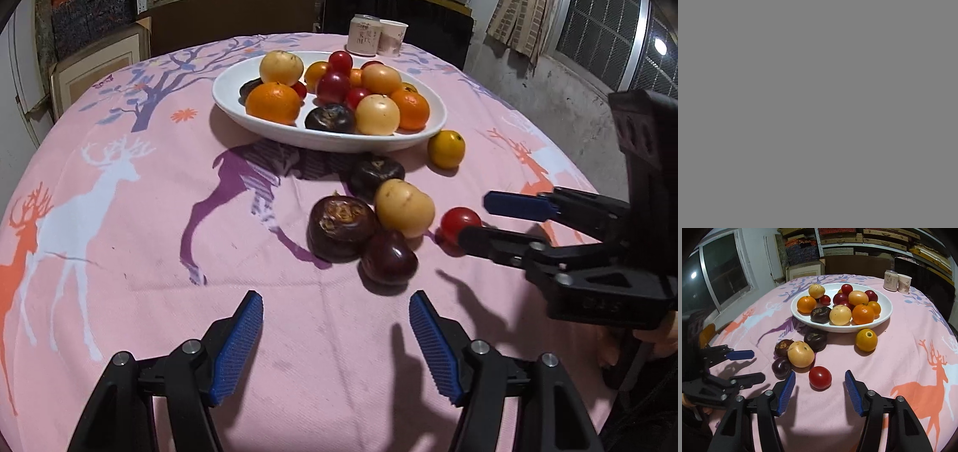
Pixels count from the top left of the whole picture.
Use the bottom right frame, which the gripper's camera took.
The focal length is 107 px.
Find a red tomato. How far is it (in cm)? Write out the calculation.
Location: (820, 377)
Edge pixels: (808, 378), (832, 378)
Apparent size = 832 - 808 = 24 px
True size: about 2.9 cm
Depth = focal length * true size / apparent size = 107 * 2.9 / 24 = 12.9 cm
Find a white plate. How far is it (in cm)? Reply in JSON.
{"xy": [887, 309], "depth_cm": 20.1}
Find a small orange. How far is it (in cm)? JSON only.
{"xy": [866, 340], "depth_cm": 14.6}
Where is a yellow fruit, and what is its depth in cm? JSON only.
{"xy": [801, 354], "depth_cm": 14.4}
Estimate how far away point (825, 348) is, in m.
0.186
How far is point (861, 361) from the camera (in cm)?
15.5
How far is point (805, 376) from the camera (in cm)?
15.4
